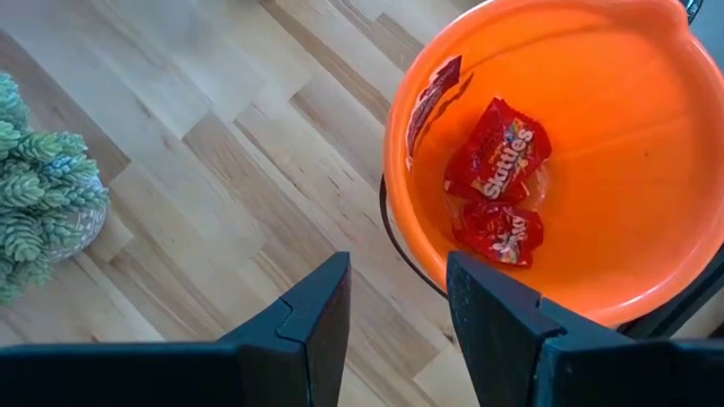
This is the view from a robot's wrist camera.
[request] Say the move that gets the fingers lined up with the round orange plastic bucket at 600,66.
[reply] 11.9 centimetres to the right, 5.6 centimetres up
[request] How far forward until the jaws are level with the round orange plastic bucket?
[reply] 12.3 centimetres
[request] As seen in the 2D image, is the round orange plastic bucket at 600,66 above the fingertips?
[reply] Yes
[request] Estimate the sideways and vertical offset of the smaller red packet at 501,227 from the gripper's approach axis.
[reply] 8.9 centimetres to the right, 5.9 centimetres down
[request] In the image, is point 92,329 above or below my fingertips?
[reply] Below
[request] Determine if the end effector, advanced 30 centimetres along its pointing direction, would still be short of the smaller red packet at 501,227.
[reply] No
